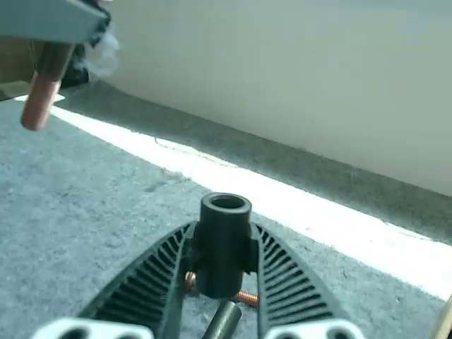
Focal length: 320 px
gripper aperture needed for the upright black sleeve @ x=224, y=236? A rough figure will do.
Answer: 0.02 meters
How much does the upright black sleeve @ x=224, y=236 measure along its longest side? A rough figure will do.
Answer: 0.04 meters
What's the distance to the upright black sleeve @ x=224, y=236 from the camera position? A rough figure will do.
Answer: 0.11 meters
